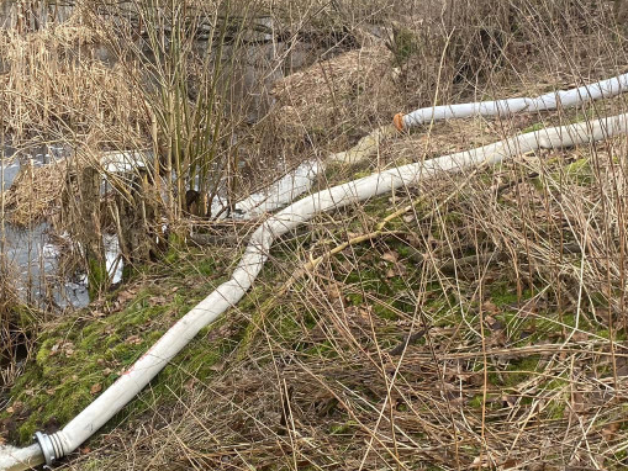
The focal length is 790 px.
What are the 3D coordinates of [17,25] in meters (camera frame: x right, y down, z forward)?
(-4.21, -3.00, 10.71)

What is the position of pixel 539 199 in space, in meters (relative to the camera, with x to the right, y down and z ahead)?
(1.01, -0.17, 3.78)

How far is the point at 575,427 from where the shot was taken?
8.65ft

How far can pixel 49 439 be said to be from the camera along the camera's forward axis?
12.2 ft

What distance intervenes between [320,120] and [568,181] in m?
3.26

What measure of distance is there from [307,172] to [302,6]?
2609 millimetres

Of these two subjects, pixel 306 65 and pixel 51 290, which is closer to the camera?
pixel 51 290

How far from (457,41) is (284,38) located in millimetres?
2294

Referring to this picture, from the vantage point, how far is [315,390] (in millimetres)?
3333

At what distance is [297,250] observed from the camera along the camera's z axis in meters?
3.84

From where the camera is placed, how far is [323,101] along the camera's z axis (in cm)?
699

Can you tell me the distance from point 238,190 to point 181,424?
205 cm

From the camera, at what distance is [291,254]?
4.18 metres

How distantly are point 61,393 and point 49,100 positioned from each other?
456 centimetres

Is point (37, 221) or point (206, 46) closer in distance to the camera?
point (206, 46)

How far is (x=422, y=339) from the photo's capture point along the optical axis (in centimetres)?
344

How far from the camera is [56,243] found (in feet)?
18.2

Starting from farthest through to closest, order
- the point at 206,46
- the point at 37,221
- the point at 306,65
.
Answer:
the point at 306,65 → the point at 37,221 → the point at 206,46

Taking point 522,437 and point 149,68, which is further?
point 149,68

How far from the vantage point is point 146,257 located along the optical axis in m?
5.18

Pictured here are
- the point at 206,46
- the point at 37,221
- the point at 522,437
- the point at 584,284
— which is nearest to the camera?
the point at 522,437

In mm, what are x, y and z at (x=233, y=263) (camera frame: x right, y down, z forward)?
(-460, 155, 4484)

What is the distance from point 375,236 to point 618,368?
1.57 m
